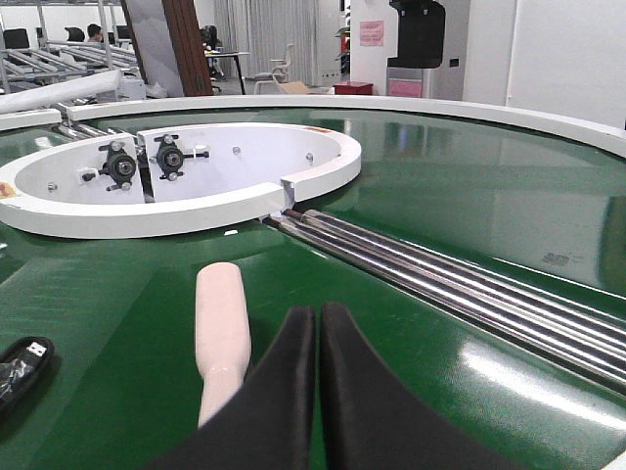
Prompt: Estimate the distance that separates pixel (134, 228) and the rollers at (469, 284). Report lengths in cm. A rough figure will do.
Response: Approximately 41 cm.

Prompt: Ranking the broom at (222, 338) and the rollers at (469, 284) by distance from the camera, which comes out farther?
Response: The rollers.

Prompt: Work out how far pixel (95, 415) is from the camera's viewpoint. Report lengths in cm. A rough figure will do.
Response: Approximately 34 cm.

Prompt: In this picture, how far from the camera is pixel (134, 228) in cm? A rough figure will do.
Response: Approximately 61 cm.

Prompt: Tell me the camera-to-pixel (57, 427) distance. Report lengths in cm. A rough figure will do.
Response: Approximately 33 cm.

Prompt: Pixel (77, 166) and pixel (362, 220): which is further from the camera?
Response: Pixel (77, 166).

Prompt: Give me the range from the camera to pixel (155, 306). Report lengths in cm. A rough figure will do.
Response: Approximately 48 cm.

